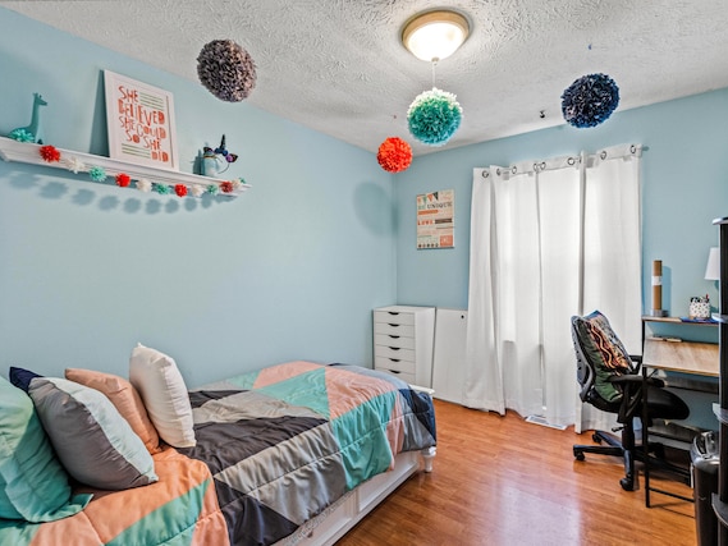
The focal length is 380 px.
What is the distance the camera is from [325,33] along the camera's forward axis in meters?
1.97

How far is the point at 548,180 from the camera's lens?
3.24 meters

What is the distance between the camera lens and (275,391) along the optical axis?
2.31 m

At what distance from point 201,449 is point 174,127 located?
190 centimetres

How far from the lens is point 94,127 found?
2.07 meters

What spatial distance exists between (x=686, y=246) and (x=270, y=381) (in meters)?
3.12

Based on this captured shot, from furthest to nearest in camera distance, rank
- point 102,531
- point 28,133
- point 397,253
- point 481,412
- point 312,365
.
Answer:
point 397,253 > point 481,412 > point 312,365 > point 28,133 > point 102,531

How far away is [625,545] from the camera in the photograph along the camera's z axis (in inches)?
71.2

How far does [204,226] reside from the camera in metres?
2.56

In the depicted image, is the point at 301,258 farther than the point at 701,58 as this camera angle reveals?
Yes

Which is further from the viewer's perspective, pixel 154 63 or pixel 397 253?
pixel 397 253

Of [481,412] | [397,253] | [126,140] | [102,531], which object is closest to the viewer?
[102,531]

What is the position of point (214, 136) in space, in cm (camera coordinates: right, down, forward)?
(-103, -95, 261)

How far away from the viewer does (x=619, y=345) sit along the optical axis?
256 centimetres

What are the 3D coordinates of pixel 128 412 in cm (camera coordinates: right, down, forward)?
(-95, 56, 152)

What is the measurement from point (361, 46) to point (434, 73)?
1.74ft

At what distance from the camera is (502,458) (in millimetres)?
2655

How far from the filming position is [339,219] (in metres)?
3.63

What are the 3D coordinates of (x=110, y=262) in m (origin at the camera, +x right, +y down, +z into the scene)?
(-1.43, -0.06, 2.13)

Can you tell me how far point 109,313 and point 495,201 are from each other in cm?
312

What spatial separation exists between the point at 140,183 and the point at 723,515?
2.88m

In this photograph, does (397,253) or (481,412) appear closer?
(481,412)

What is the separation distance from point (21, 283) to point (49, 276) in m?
0.11
